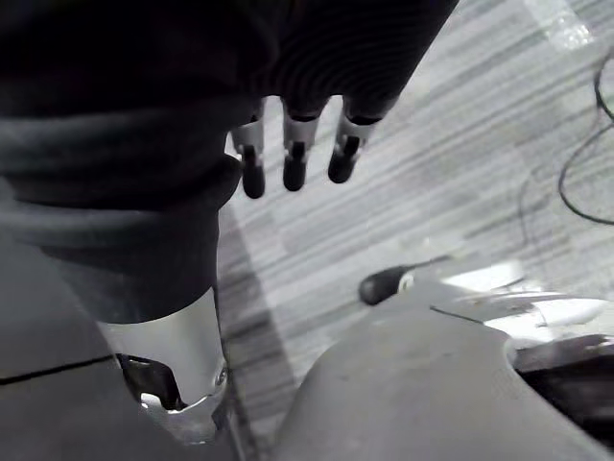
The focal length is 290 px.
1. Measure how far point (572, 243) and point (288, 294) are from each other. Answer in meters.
0.481 m
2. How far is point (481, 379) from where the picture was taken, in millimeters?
Around 106 mm.
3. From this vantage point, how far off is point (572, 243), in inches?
Roughly 17.5 in.
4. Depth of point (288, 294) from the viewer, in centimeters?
About 59.5 cm.
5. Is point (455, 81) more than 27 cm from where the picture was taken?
yes
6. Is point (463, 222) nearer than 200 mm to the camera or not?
no
